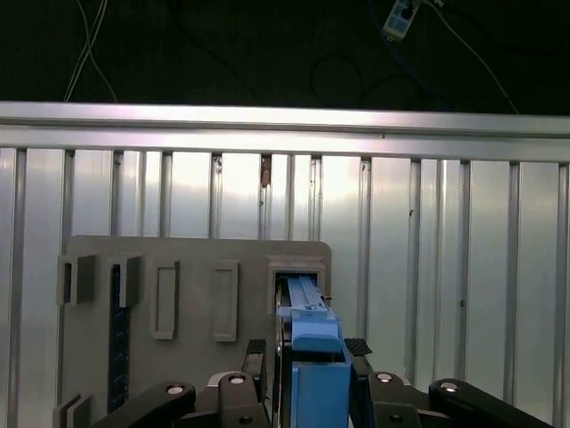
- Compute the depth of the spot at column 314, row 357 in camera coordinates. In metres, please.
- About 0.125 m.
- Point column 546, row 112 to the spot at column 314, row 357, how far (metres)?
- It's about 1.330 m.
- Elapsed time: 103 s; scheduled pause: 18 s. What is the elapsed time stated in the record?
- The stated elapsed time is 103 s.
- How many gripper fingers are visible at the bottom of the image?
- There are two gripper fingers visible.
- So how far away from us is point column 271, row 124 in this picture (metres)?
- Estimated at 0.282 m.
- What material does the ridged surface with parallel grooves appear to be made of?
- The ridged surface appears to be made of metal, likely aluminium.
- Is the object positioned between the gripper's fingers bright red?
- No, the object between the gripper's fingers is blue.
